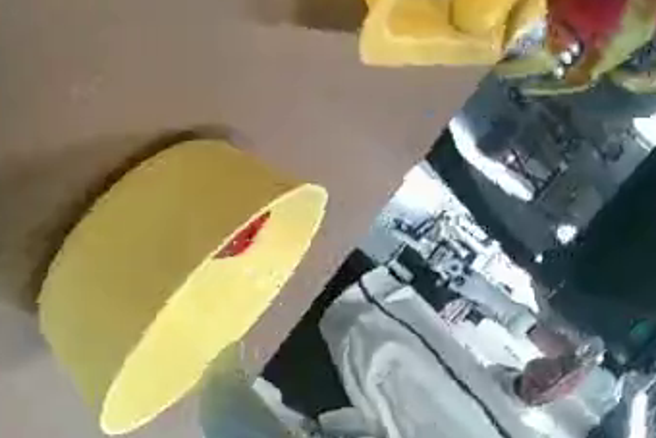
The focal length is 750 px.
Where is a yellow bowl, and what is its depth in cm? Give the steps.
Location: (190, 246)
Edges: (68, 370), (270, 168)
Span in pixels = √((270 - 68)² + (370 - 168)²) = 286 px
True span ≈ 9.5 cm
Distance from the camera = focal length × true span / span in pixels = 750 × 9.5 / 286 = 24.9 cm
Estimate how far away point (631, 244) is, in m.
1.13
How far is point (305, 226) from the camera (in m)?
0.31
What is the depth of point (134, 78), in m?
0.22
